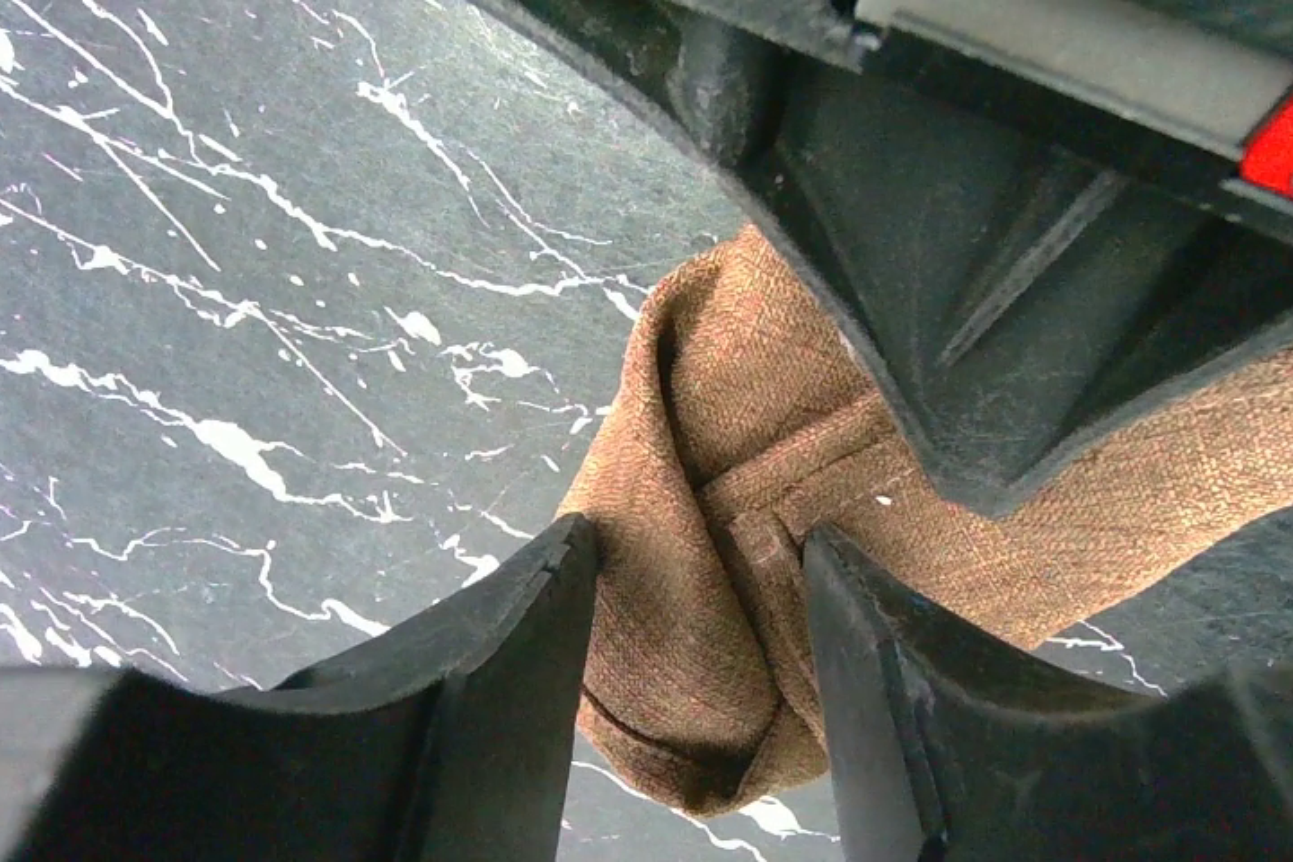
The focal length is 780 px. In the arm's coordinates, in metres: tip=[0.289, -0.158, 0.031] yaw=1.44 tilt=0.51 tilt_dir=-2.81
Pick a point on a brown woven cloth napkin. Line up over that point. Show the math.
Brown woven cloth napkin: pixel (751, 449)
Spot straight below the gripper: (695, 530)
Error right in the image ≈ 0.009 m
Error up in the image ≈ 0.015 m
Image right, in the arm's axes = (cos(yaw), sin(yaw)) = (cos(1.44), sin(1.44)) = (0.130, 0.991)
Image up, in the arm's axes = (-sin(yaw), cos(yaw)) = (-0.991, 0.130)
Move = error right × image right + error up × image up = 0.009 × (0.130, 0.991) + 0.015 × (-0.991, 0.130) = (-0.014, 0.011) m
Target = tip + move = (0.289, -0.158) + (-0.014, 0.011) = (0.275, -0.147) m
Length of the move = √((-0.014)² + 0.011²) = 0.018 m
Lined up before the move (within 0.02 m)? 0.018 < 0.02, so yes
